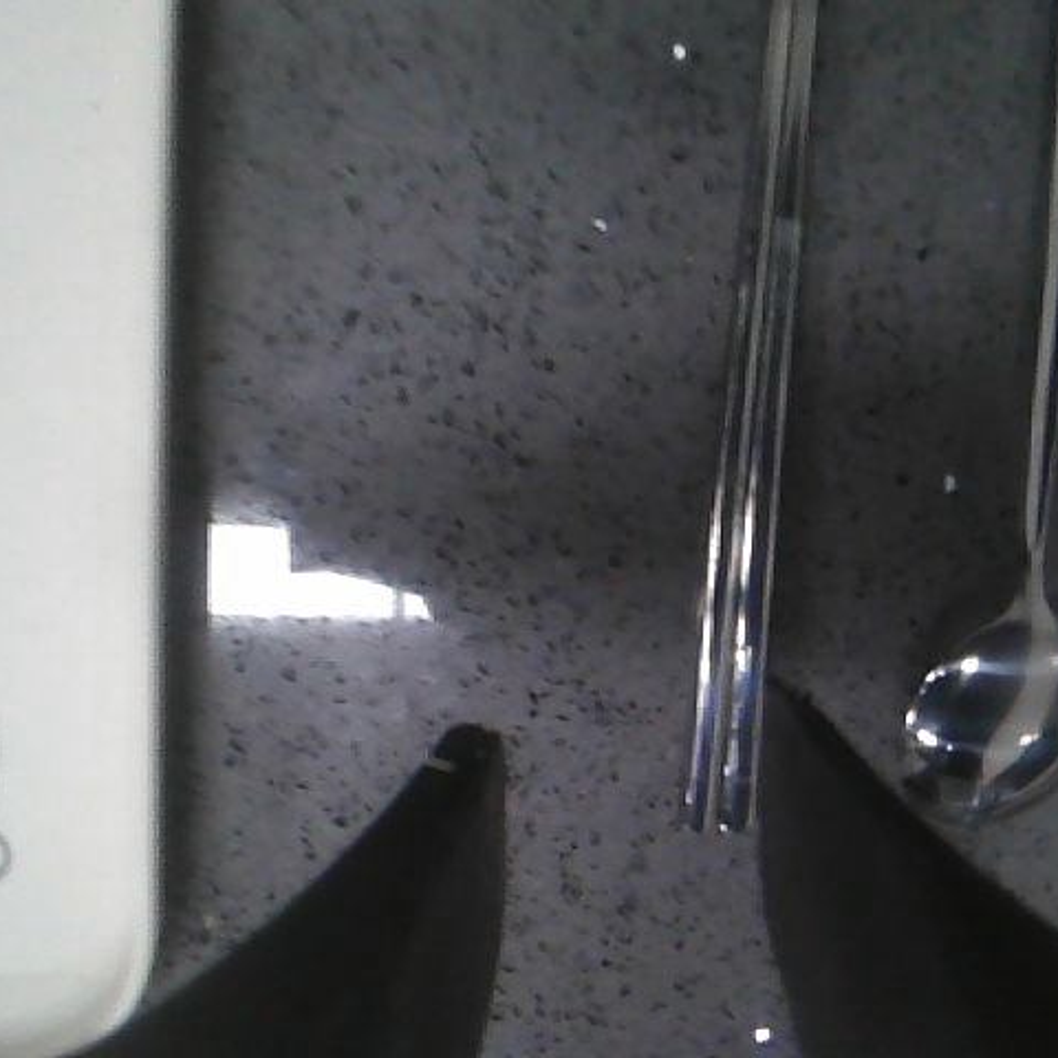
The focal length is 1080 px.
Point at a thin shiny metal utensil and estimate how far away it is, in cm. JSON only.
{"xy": [770, 247], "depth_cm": 19.1}
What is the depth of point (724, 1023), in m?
0.215
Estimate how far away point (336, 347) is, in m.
0.189
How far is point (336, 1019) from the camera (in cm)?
6.5
